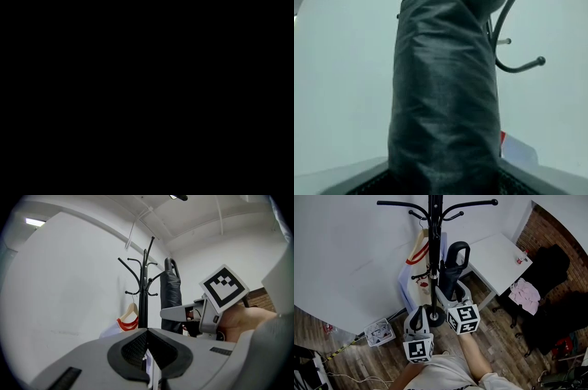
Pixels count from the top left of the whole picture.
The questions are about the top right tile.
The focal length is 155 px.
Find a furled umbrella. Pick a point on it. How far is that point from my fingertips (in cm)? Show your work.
Where the fingertips would meet: at (438, 151), depth ≈ 10.7 cm
Furled umbrella: at (446, 114), depth ≈ 7.6 cm
Forward = object depth - fingertip depth = 7.6 - 10.7 = -3.1 cm
Right of the fingertips ≈ 0.6 cm
Down from the fingertips ≈ -3.5 cm
Distance = √(forward² + right² + down²) = √((-3.1)² + 0.6² + (-3.5)²) = 4.7 cm
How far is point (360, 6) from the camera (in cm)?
78.0
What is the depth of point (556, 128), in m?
0.574
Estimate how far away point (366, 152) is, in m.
0.557
